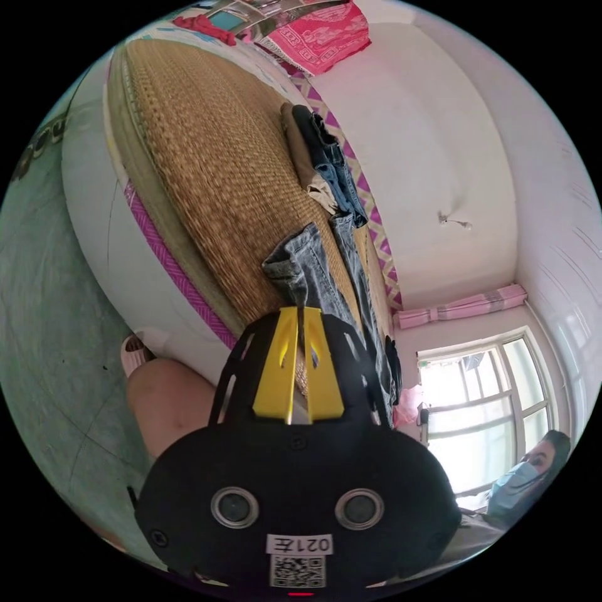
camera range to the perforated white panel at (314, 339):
Perforated white panel not found
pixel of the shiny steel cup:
Not in this picture
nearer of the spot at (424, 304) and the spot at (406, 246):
The spot at (406, 246)
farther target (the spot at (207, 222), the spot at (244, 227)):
The spot at (244, 227)
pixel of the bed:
(207, 163)
